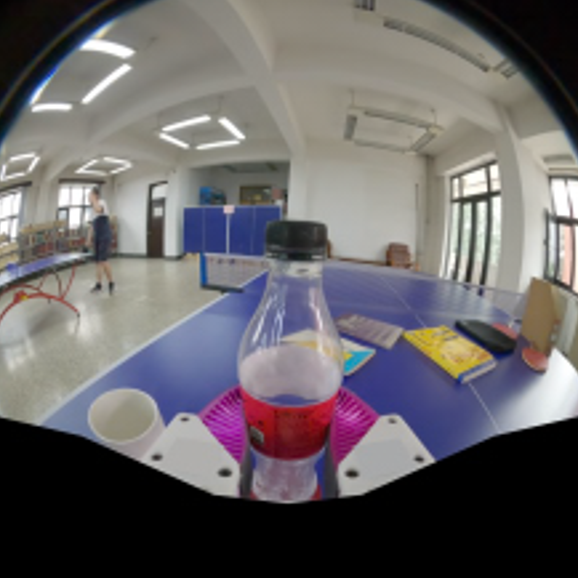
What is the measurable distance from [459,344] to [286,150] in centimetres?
654.6

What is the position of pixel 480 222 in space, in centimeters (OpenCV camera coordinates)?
(389.9, -137.2, 333.0)

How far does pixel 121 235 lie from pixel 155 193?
8.152 feet

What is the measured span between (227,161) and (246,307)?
6686 millimetres

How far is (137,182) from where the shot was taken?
22.610ft

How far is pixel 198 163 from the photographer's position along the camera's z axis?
6144 millimetres

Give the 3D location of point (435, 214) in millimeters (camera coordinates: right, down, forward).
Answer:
(3938, -2020, 5123)

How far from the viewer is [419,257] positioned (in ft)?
18.70

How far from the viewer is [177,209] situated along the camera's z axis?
21.530 feet

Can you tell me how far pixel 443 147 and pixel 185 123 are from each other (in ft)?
19.63

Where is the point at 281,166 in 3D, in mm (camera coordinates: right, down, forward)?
(-277, -4322, 7422)

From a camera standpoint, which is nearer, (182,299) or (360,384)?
(360,384)

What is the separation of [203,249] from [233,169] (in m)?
3.62

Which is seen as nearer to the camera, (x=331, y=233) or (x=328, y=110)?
(x=328, y=110)

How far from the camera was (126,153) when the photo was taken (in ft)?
13.23

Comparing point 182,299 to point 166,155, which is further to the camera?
point 166,155

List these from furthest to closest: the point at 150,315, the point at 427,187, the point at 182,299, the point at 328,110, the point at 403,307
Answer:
the point at 427,187
the point at 328,110
the point at 182,299
the point at 150,315
the point at 403,307

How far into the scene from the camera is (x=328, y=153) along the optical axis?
543.8cm

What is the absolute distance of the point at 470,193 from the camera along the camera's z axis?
11.914 ft

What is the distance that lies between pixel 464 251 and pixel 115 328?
20.674ft

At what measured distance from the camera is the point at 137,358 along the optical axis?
1.361 ft

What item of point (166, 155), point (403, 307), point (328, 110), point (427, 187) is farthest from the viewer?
point (166, 155)

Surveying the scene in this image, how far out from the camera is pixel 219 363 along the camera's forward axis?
0.45 m
